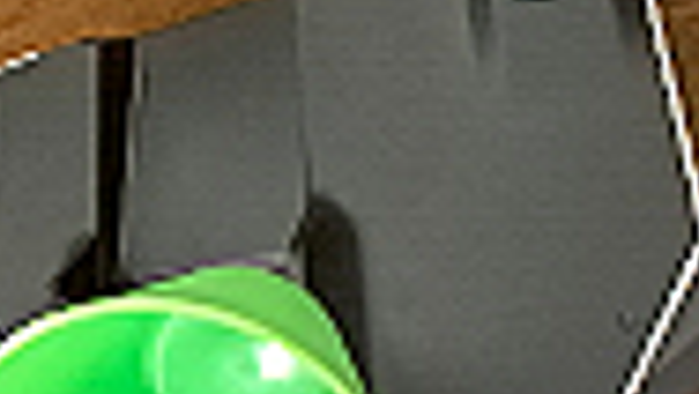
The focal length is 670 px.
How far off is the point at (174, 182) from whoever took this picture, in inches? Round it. about 22 in
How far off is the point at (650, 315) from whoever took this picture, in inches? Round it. about 15 in
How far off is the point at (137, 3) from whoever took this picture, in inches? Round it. about 33 in
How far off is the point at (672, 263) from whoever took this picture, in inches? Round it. about 15 in
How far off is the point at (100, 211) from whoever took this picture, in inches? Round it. about 22 in
